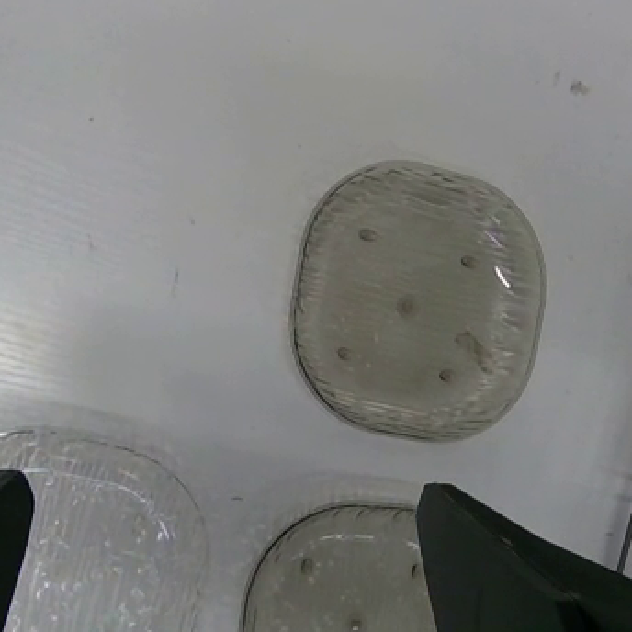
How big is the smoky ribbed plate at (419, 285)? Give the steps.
True size ≈ 14.8 cm
Edge pixels: (396, 434), (440, 169)
Apparent size = √((440 − 396)² + (434 − 169)²) = 269 px
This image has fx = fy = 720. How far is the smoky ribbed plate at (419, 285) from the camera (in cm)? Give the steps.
Depth = focal length × true size ÷ apparent size = 720 × 14.8 ÷ 269 = 39.6 cm
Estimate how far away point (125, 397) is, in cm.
36.5
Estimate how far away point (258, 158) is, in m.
0.374
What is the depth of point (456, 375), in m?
0.407
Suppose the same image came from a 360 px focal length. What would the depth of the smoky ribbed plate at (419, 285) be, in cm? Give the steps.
Depth = focal length × true size ÷ apparent size = 360 × 14.8 ÷ 269 = 19.8 cm
